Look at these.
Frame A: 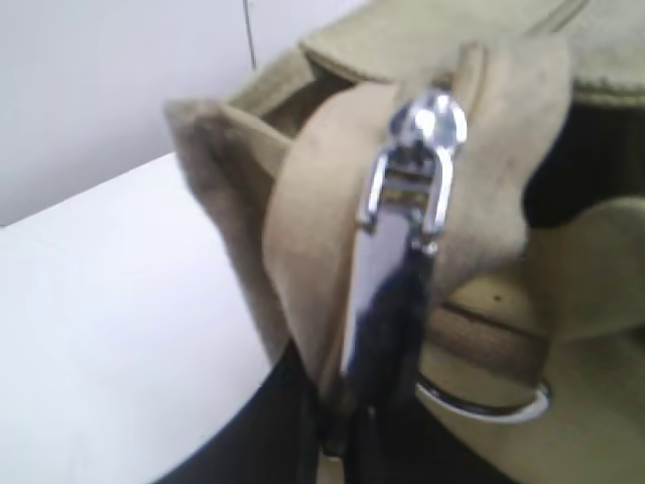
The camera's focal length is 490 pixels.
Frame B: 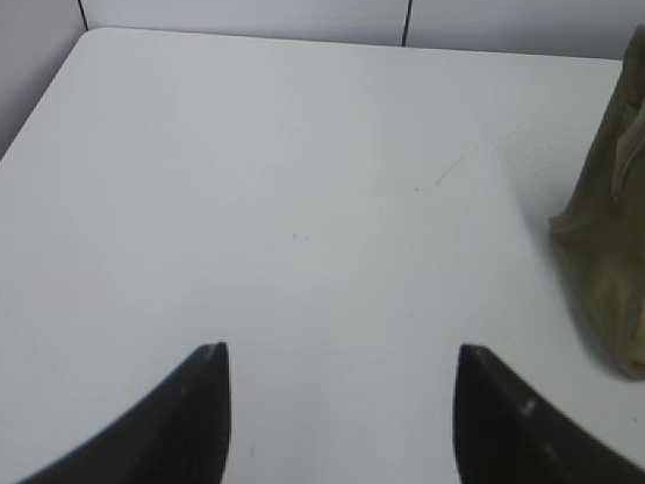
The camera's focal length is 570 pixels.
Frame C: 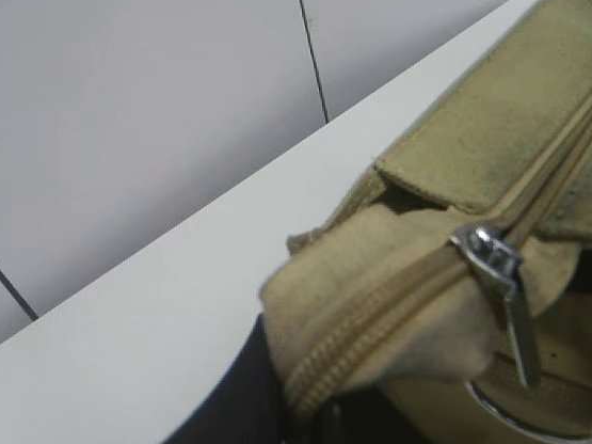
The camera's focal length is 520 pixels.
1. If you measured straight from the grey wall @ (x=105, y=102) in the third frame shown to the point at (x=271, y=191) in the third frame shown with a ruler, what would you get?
Taking depth into account, the grey wall @ (x=105, y=102) in the third frame shown and the point at (x=271, y=191) in the third frame shown are 0.163 m apart.
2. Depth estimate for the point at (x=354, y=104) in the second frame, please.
In camera coordinates, the point at (x=354, y=104) in the second frame has a depth of 0.600 m.
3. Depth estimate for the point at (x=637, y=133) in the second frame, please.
The distance from the camera to the point at (x=637, y=133) in the second frame is 0.358 m.
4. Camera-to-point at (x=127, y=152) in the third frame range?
The estimated depth of the point at (x=127, y=152) in the third frame from the camera is 0.443 m.
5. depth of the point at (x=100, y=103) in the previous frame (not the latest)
The distance between the camera and the point at (x=100, y=103) in the previous frame (not the latest) comes out to 0.580 m.
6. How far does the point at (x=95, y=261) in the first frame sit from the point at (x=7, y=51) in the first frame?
The distance from the point at (x=7, y=51) in the first frame to the point at (x=95, y=261) in the first frame is 0.159 m.
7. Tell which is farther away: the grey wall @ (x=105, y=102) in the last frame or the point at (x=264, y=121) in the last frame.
Checking the grey wall @ (x=105, y=102) in the last frame against the point at (x=264, y=121) in the last frame, the farther from the camera turns out to be the point at (x=264, y=121) in the last frame.
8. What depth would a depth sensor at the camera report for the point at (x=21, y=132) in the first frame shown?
The camera sees the point at (x=21, y=132) in the first frame shown at a depth of 0.376 m.
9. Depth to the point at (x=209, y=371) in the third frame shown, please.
From the lens, the point at (x=209, y=371) in the third frame shown is about 0.352 m away.
